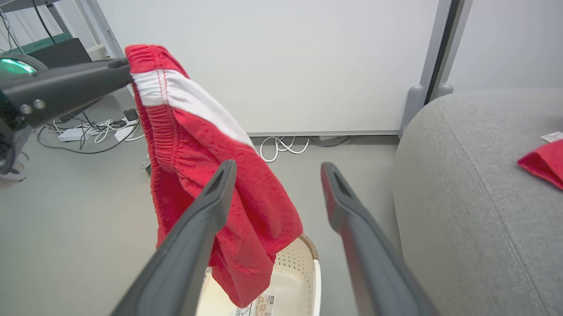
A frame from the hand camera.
Of the spot at [184, 105] and the spot at [510, 32], the more remote from the camera is the spot at [510, 32].
The picture puts the spot at [498, 296] at a depth of 17.2 centimeters.
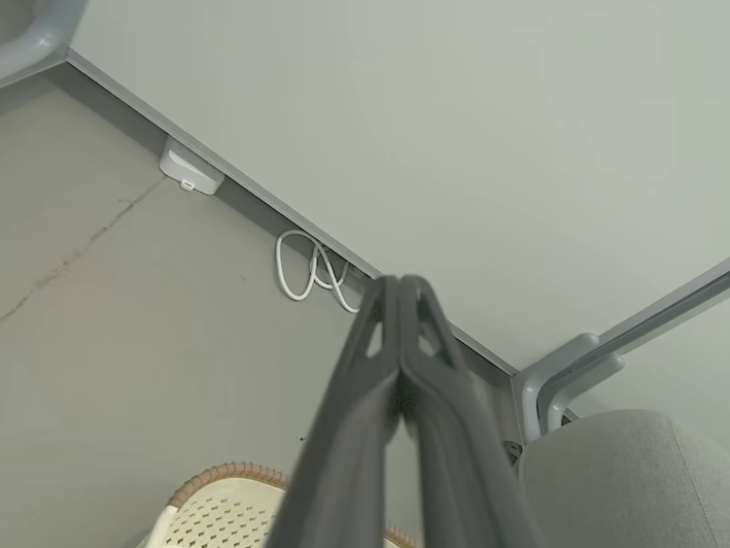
Of the spot at [676, 45] and the spot at [710, 322], the more remote from the camera is the spot at [710, 322].
The picture puts the spot at [688, 290] at a depth of 79.5 centimeters.
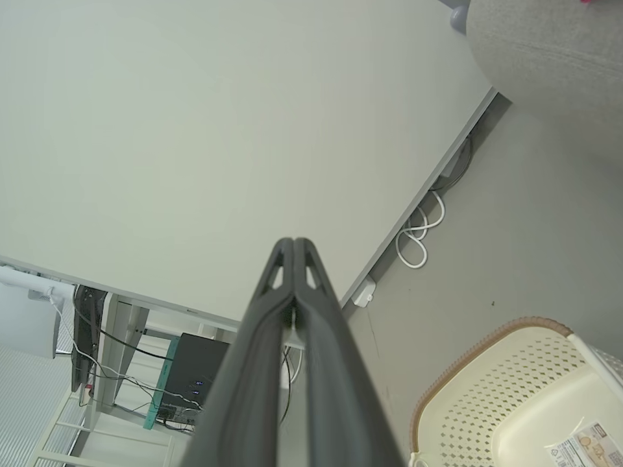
Of the spot at [592, 39] and the spot at [400, 266], the more remote from the camera is the spot at [400, 266].
The picture puts the spot at [431, 355] at a depth of 70.1 centimeters.
